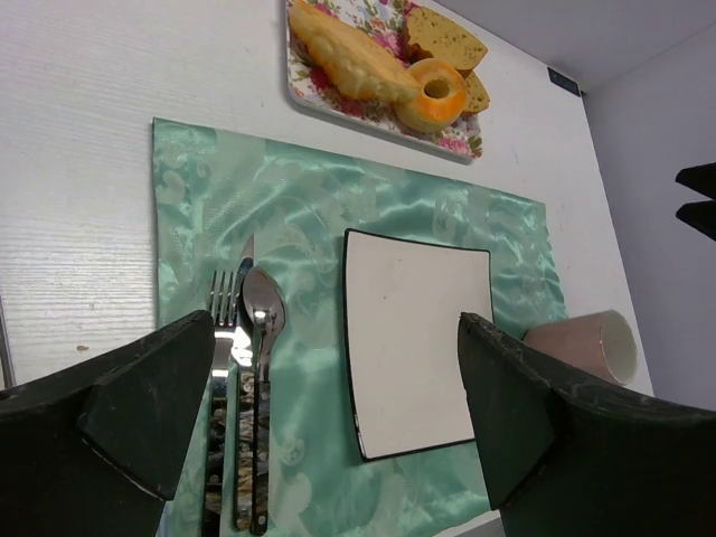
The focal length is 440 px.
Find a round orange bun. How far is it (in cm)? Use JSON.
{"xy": [441, 101], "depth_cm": 52.0}
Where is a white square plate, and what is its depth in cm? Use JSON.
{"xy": [408, 290], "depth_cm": 46.6}
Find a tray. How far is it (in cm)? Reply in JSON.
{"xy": [378, 17], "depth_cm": 55.9}
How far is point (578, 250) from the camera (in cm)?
71.2
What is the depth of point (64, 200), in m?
0.32
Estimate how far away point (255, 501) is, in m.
0.33
